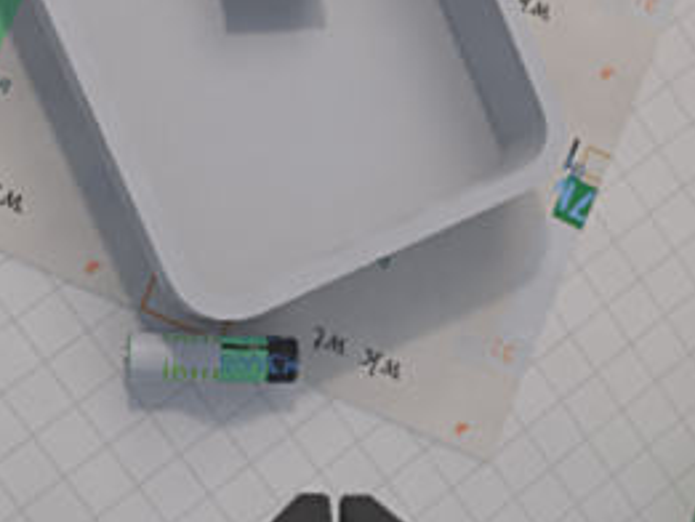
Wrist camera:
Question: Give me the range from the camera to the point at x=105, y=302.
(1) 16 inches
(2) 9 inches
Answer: (1)

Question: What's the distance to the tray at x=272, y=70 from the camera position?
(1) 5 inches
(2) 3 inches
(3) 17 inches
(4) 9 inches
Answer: (3)

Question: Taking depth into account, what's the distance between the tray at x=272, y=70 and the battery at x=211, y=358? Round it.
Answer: 5 inches.

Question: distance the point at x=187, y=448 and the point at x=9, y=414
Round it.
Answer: 3 inches.

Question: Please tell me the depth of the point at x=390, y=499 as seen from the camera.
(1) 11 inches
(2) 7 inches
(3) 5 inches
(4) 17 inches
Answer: (4)

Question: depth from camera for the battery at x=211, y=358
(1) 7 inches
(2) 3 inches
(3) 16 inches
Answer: (3)

